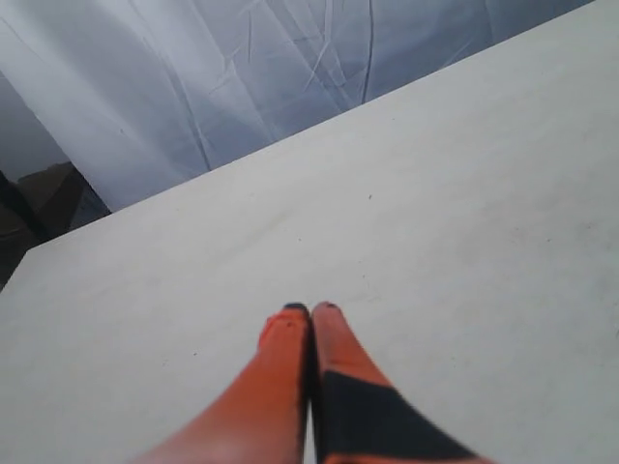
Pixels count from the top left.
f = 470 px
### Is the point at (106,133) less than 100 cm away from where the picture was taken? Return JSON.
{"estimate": true}

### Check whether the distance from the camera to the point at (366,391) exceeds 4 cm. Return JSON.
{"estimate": true}

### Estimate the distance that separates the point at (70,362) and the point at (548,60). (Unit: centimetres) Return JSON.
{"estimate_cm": 61.9}

